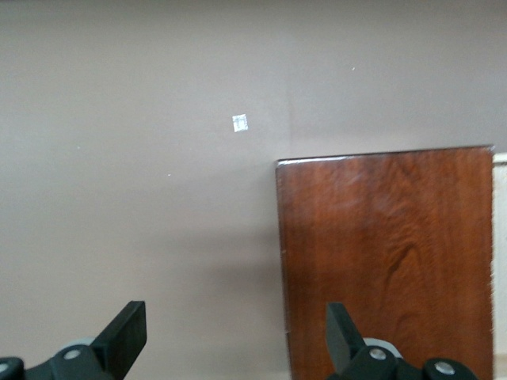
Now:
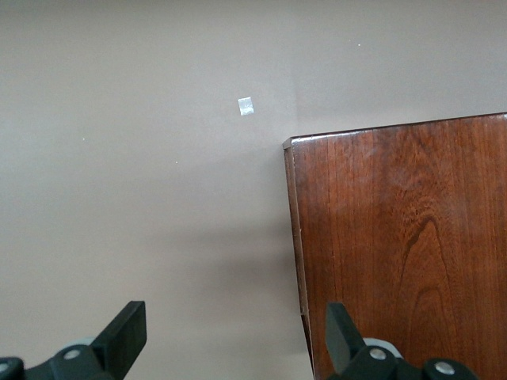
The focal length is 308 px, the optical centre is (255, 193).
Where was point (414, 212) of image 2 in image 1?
[397, 239]
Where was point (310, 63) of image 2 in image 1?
[304, 84]
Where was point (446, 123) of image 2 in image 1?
[430, 153]
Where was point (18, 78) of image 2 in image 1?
[18, 86]
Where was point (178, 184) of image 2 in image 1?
[170, 196]
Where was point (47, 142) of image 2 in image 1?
[42, 148]
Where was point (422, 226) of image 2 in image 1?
[404, 252]
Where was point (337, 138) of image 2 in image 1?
[323, 163]
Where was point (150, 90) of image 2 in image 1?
[147, 103]
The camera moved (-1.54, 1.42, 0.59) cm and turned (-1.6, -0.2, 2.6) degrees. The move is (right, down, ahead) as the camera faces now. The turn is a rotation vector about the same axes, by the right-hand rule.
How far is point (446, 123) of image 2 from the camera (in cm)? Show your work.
Same point in image 1: (430, 153)
Lens distortion: small
With the camera's turn undone = (430, 153) rotated by (1.6, 0.2, -2.6) degrees = (430, 136)
Shift in x = 430 - 446 = -16 px
Pixels from centre = 430 - 255 = 175 px
Depth = (focal length × move right - pixels from centre × move ahead) / shift = (308 × (-1.54) - 175 × 0.59) / (-16) = (-474.32 - 103.25) / (-16) = -577.57 / (-16) = 36.1 cm
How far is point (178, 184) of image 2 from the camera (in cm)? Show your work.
Same point in image 1: (170, 196)
Lens distortion: small
With the camera's turn undone = (170, 196) rotated by (1.6, 0.2, -2.6) degrees = (171, 191)
Shift in x = 171 - 178 = -7 px, too small to triangulate
Depth ≈ 58.2 cm
